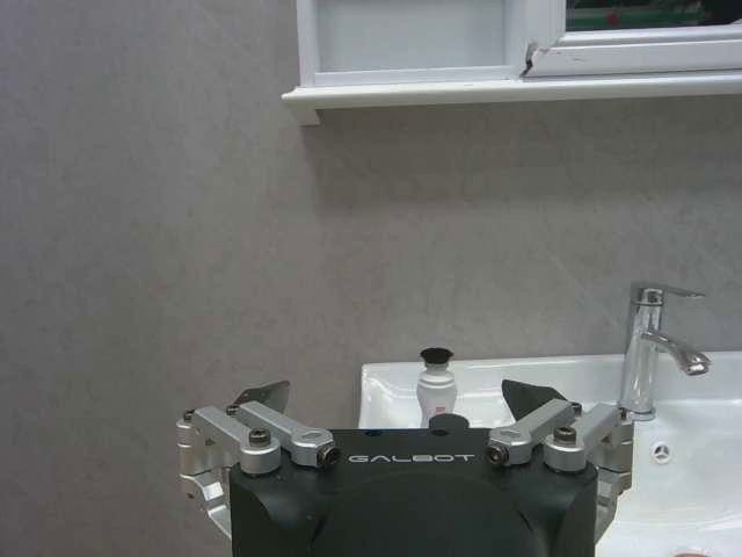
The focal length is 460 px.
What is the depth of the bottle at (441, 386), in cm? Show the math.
Real span ≈ 4.0 cm
Edges: (417, 386), (456, 386)
Span in the image = 456 - 417 = 39 px
Distance from the camera = focal length · real span / span in the image = 460 · 4.0 / 39 = 47.2 cm
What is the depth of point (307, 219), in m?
0.681
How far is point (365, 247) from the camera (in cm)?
68.5
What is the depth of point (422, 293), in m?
0.694
